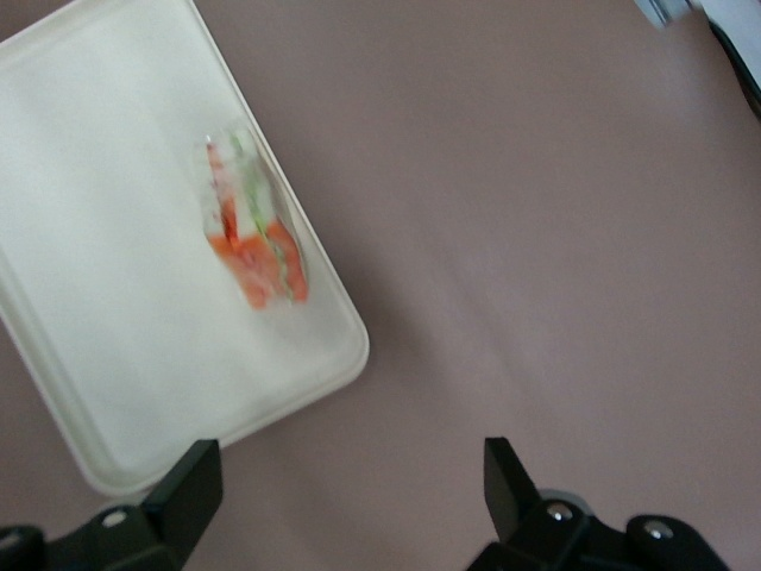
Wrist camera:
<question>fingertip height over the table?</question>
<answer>about 22.5 cm</answer>
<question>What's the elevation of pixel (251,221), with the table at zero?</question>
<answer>about 10.3 cm</answer>
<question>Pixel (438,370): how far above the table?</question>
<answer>about 0.0 cm</answer>
